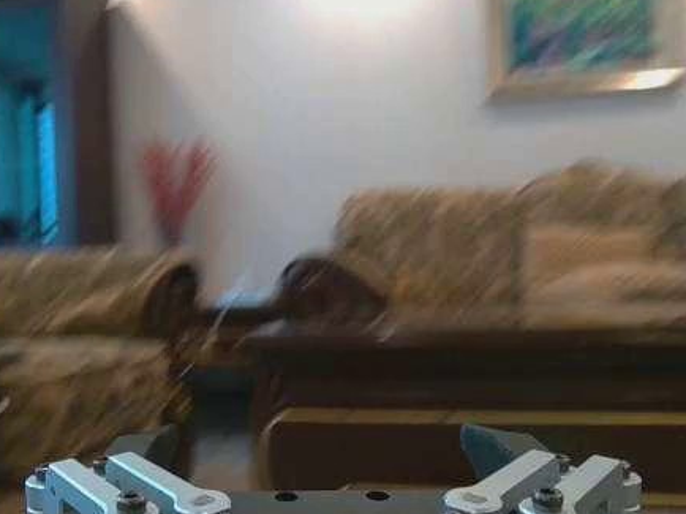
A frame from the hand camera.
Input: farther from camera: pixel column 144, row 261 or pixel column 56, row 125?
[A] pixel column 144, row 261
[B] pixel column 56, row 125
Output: B
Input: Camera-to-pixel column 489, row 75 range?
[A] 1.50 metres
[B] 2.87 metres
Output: B
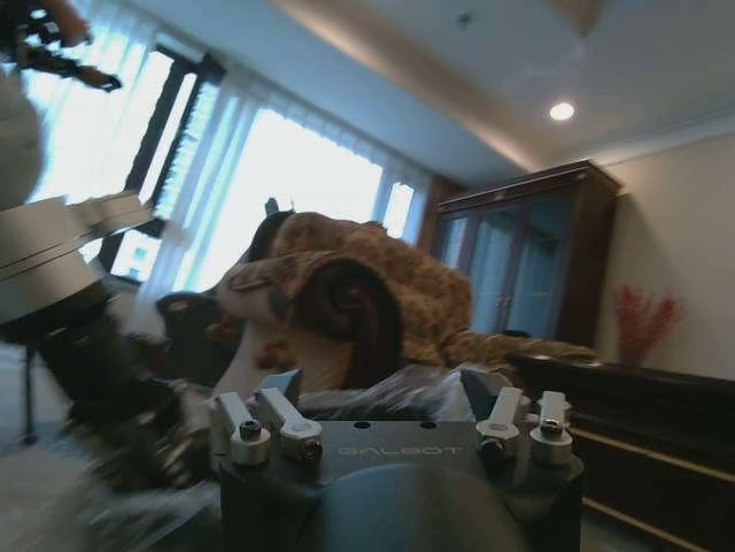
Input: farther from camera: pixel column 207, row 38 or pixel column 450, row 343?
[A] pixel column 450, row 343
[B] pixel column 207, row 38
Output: B
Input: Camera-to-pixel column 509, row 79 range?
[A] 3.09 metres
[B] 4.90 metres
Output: A
